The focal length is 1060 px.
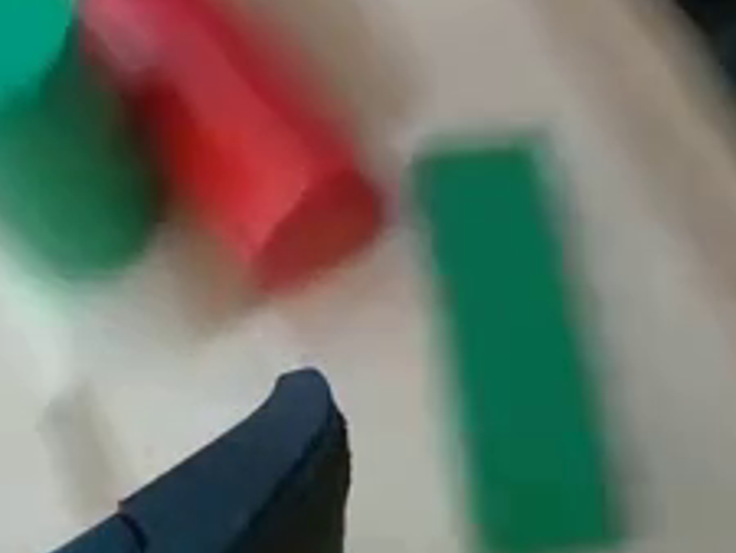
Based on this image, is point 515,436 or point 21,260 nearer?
point 515,436

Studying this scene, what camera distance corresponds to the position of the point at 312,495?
8.9cm

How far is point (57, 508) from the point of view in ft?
0.590

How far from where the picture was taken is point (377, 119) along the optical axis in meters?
0.209

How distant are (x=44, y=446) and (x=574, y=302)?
92 mm

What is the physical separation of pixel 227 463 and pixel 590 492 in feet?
0.312

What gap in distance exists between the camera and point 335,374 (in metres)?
0.189

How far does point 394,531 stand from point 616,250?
0.219 feet

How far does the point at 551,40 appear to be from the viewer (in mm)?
216

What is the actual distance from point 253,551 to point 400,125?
0.144 metres

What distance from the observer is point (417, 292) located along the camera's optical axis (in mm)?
194

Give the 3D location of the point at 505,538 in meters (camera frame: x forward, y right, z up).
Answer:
(0.163, 0.022, -0.040)

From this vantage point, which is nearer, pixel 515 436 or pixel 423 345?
pixel 515 436

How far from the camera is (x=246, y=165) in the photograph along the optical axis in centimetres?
17.6

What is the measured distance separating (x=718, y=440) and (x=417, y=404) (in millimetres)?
54

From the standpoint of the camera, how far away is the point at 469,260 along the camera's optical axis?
7.19 inches

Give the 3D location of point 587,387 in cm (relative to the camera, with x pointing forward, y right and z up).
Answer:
(17.2, 3.6, -1.8)

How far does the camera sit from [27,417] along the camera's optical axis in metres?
0.186

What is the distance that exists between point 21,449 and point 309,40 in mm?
95

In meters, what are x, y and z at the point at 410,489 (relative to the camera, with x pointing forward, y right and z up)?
(0.180, 0.008, -0.036)
